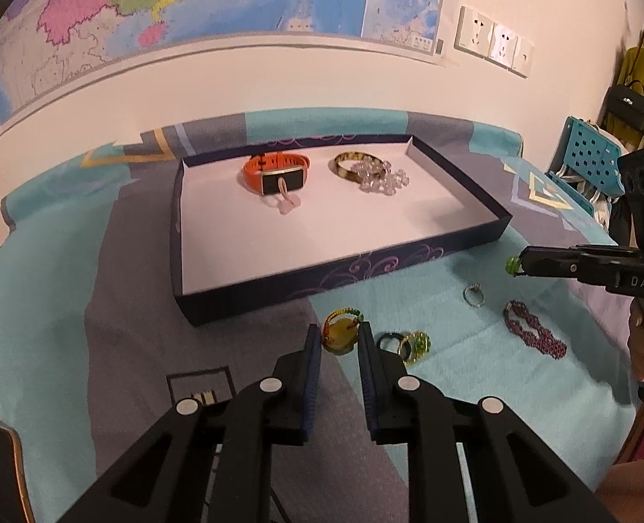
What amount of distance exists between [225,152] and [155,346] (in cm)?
21.0

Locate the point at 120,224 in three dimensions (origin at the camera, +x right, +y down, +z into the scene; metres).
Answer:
(-0.200, -0.036, 0.217)

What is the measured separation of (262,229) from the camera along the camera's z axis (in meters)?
0.224

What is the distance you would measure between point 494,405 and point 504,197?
0.346m

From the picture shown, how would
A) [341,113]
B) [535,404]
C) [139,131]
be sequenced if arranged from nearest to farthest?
[535,404]
[139,131]
[341,113]

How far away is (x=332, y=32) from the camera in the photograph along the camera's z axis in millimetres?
274

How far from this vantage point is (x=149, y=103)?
0.849ft

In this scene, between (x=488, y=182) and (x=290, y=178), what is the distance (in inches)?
11.10

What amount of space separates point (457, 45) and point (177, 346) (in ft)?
1.810

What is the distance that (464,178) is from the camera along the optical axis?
27.7cm

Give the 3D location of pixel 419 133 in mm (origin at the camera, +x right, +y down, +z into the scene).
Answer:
(164, -218, 413)

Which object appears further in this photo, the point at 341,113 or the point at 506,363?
the point at 341,113

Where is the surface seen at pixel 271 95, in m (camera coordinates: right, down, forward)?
(-0.071, -0.222, 0.318)

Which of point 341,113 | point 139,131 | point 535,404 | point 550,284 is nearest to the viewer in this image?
point 535,404

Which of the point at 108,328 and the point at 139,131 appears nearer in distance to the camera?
the point at 108,328

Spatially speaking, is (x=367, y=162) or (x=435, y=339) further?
(x=367, y=162)

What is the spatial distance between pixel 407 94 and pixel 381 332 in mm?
390

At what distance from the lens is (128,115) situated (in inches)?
10.08

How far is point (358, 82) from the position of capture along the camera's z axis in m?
0.341

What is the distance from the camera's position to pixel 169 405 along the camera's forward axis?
123mm

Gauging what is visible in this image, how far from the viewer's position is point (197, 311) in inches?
5.98

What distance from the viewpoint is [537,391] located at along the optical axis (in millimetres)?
136

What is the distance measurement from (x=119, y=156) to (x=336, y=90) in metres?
0.314
